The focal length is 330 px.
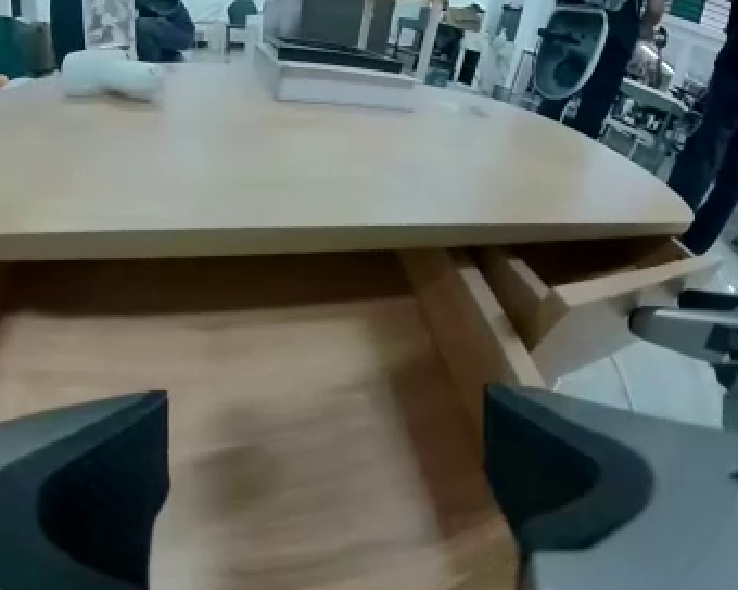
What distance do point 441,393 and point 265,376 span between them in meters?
0.118

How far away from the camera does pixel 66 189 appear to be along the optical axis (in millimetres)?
117

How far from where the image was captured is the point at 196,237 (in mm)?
122

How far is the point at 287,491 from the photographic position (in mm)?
164

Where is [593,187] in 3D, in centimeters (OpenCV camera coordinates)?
(23.0, -9.9, 29.1)

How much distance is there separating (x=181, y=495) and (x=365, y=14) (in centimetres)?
121.9

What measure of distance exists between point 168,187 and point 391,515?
20.8 centimetres

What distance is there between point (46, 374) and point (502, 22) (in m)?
5.227

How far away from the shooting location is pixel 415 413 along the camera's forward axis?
0.213 meters

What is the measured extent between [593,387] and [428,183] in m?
0.224

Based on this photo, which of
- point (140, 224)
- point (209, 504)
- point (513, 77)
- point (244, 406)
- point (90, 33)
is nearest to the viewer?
point (140, 224)

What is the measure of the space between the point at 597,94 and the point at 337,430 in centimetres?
189.4

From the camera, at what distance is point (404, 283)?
284 mm

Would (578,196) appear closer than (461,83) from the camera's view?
Yes

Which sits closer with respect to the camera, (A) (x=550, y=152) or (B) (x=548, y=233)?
(B) (x=548, y=233)

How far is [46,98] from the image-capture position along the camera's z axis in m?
0.205

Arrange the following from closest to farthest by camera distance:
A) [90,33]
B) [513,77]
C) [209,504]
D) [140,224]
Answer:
[140,224], [209,504], [90,33], [513,77]

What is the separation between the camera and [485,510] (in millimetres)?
182

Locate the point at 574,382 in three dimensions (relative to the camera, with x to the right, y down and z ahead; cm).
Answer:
(16.9, 7.7, 25.6)

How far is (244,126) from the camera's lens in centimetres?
21.6

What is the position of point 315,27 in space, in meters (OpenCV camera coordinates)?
(-0.210, -1.161, 1.123)

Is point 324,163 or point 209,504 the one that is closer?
point 209,504

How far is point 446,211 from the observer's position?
17.6cm
